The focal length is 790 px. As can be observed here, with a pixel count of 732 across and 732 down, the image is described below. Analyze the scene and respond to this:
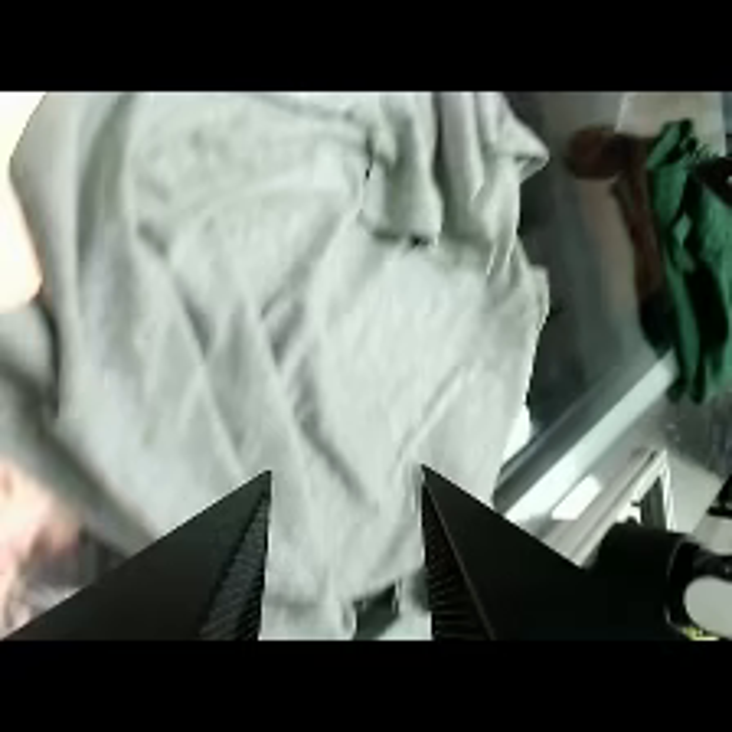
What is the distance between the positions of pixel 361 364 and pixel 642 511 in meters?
0.512

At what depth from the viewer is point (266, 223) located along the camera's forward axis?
0.482m

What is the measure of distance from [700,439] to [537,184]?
0.530m

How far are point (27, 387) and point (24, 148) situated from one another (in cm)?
11.1

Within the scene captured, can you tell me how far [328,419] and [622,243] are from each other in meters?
0.493

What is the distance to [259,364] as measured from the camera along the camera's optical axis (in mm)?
470

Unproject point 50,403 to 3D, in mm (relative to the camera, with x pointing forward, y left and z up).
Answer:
(374, 139, -12)

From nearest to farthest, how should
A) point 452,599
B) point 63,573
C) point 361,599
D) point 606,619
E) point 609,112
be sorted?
point 606,619 < point 452,599 < point 63,573 < point 361,599 < point 609,112

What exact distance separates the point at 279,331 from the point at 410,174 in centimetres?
17.4

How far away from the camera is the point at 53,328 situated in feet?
1.234

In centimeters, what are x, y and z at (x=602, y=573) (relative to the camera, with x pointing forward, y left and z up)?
(77.0, -25.7, -19.2)

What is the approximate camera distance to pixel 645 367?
3.014ft

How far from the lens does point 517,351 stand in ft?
2.283

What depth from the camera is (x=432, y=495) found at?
5.76 inches

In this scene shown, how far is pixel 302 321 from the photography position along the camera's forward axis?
1.642ft

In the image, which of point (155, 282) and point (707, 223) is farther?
point (707, 223)

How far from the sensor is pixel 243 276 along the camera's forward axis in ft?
1.536

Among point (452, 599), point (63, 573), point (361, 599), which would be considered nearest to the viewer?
point (452, 599)

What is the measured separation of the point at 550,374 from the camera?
2.488 feet

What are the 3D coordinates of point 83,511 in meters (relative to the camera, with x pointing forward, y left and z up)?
(0.390, 0.128, -0.066)

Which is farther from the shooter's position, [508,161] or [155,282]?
[508,161]

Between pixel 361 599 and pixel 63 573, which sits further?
pixel 361 599

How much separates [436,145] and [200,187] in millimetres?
239
